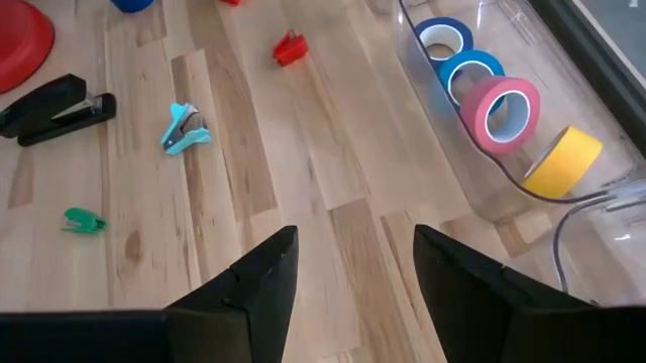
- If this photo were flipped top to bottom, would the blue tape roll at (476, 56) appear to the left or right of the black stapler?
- right
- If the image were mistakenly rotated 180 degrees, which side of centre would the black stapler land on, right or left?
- right
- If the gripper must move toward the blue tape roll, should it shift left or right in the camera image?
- right
